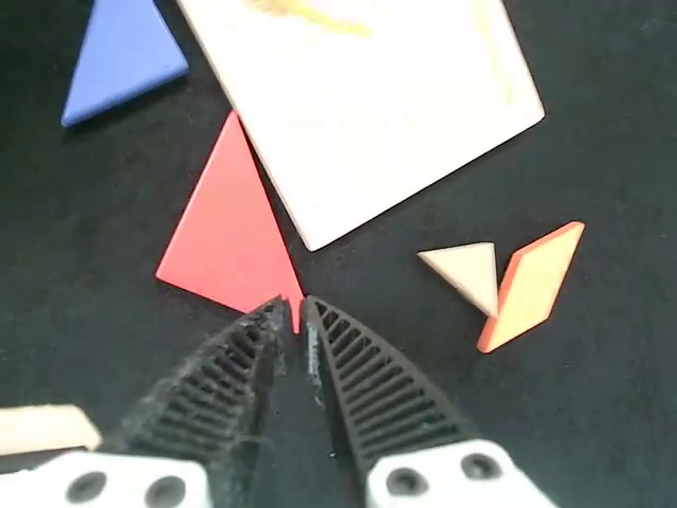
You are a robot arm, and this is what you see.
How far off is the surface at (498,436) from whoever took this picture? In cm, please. I'd estimate 22.9cm.
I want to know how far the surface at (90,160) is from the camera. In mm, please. Roughly 172mm.
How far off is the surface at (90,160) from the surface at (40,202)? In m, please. ~0.022m
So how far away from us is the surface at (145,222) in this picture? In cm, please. The camera is 17.9cm from the surface at (145,222).
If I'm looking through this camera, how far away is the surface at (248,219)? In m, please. It's 0.188m away.
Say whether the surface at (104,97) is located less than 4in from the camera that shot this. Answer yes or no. no
